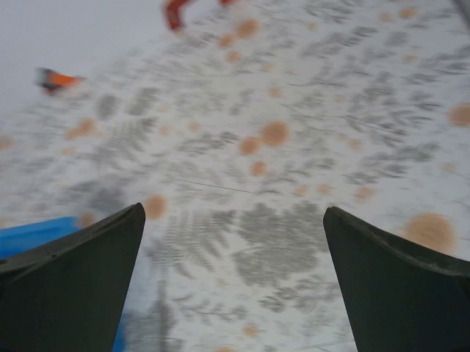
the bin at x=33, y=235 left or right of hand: Left.
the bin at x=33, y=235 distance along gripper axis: 10.7 cm.
